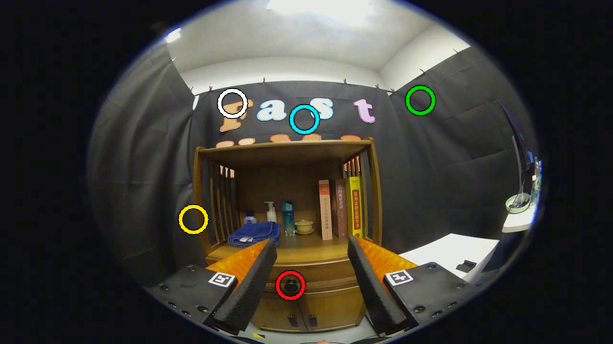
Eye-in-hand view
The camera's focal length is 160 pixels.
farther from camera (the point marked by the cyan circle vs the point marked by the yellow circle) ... The point marked by the cyan circle.
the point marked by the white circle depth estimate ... 122.3cm.
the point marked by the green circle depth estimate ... 107.1cm.
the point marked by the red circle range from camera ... 35.5cm.
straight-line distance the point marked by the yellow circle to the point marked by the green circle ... 235.7cm.
